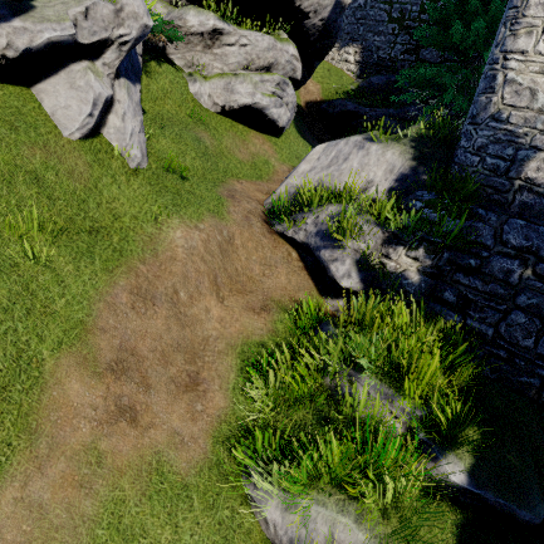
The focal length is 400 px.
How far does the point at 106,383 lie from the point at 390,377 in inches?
143

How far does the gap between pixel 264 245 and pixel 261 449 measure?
406 centimetres

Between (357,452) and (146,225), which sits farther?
(146,225)

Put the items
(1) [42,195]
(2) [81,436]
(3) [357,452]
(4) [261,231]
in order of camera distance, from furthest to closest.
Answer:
(4) [261,231]
(1) [42,195]
(3) [357,452]
(2) [81,436]

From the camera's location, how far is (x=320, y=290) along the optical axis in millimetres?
8121

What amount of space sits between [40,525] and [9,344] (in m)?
1.76

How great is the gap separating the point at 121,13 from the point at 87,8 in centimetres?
54

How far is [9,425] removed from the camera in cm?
430

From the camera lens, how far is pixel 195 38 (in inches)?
447

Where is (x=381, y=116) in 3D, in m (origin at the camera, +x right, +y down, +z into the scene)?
(5.13, -7.34, 17.84)

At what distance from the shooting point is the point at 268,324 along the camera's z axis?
7.04m

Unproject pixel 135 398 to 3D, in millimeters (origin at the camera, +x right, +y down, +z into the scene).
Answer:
(-1647, 1498, 5216)

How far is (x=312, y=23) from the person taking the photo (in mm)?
13712

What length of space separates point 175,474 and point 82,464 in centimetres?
101

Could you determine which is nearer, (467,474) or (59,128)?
(467,474)

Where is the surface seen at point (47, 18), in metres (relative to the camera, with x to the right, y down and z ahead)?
(-3.37, -3.82, 5.79)

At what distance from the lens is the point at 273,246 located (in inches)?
329

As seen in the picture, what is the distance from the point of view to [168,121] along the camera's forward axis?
9680 mm

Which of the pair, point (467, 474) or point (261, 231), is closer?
point (467, 474)

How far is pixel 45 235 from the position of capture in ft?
18.4

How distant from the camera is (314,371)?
615 centimetres

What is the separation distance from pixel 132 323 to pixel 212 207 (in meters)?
3.03

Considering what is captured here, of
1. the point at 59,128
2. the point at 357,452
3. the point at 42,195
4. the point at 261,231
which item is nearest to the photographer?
the point at 357,452
